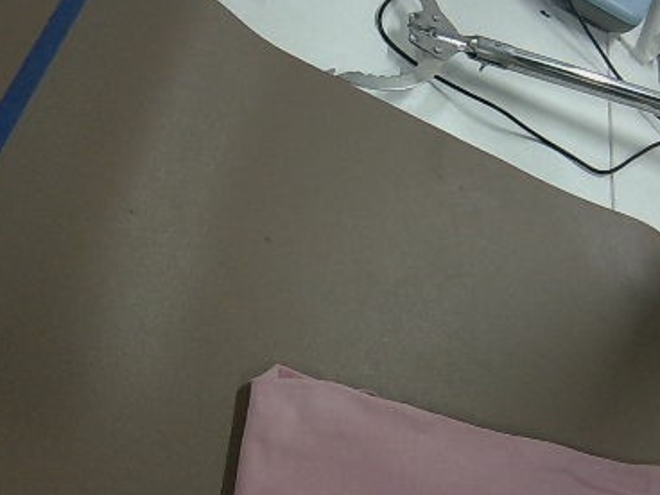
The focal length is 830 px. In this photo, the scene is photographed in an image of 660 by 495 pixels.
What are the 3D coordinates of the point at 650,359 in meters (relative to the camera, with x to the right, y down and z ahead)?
(0.171, 0.060, 0.444)

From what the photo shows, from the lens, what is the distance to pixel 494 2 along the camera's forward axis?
28.93 inches

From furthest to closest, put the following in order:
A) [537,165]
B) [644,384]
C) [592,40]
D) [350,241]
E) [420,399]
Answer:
[592,40] → [537,165] → [644,384] → [350,241] → [420,399]

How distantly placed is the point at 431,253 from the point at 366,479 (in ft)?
0.40

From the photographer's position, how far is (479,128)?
25.29 inches

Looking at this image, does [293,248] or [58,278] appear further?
[293,248]

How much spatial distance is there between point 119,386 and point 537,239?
0.24 metres

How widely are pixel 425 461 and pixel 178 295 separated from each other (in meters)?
0.12

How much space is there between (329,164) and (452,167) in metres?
0.08

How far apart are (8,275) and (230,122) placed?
0.428 ft

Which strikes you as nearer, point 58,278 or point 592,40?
point 58,278

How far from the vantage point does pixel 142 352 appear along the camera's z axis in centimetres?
32.0

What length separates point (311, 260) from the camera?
1.237 ft

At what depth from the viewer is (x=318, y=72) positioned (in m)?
0.44

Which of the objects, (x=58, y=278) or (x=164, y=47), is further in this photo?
(x=164, y=47)

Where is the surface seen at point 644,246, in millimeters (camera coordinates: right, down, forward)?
(184, -1, 486)

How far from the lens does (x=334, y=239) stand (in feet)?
1.27

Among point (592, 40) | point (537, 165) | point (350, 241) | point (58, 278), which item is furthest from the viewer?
point (592, 40)

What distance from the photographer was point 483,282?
0.42 meters

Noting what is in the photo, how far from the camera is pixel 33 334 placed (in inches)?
12.00

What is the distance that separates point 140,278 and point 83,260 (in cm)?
2.3

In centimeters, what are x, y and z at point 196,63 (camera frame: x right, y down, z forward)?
(-6.4, -8.9, 40.3)

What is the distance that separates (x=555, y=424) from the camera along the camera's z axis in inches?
15.50
